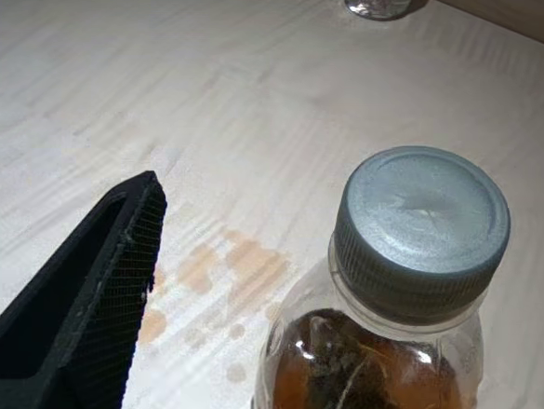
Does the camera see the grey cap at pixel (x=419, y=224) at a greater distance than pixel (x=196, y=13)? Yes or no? no
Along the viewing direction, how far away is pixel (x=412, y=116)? approximately 46.1 centimetres
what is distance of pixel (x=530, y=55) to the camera approximately 51.8 centimetres
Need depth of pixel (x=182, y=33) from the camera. approximately 52.8 centimetres
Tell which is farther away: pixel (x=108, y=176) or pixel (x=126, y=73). pixel (x=126, y=73)
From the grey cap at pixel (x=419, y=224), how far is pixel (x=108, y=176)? approximately 34.4 centimetres
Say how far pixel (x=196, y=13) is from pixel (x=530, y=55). approximately 30.1 centimetres
